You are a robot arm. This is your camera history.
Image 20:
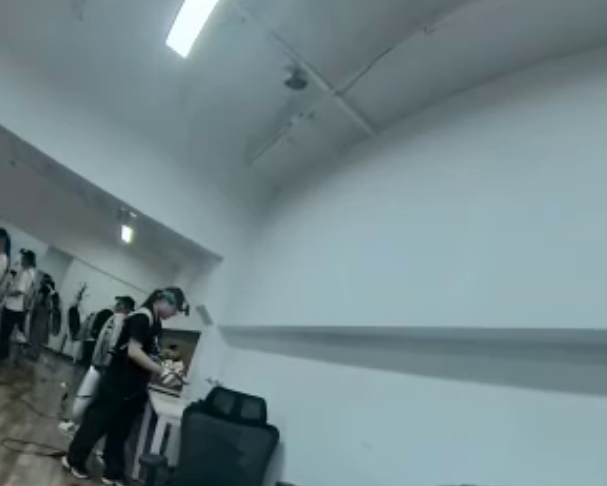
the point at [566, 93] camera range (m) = 1.17
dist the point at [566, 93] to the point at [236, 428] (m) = 2.36
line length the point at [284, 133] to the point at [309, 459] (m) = 2.55
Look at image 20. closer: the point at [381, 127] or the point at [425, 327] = point at [425, 327]
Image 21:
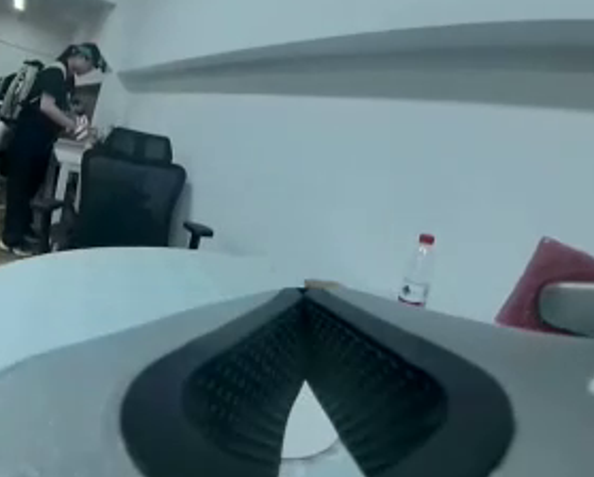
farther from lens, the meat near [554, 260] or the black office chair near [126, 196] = black office chair
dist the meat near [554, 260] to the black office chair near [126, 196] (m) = 1.61
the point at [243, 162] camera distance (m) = 1.37
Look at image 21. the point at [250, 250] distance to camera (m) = 1.34
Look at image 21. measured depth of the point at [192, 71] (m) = 1.72
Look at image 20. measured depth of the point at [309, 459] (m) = 1.40
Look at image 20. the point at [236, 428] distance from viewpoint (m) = 1.59
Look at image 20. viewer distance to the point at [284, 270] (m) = 2.39
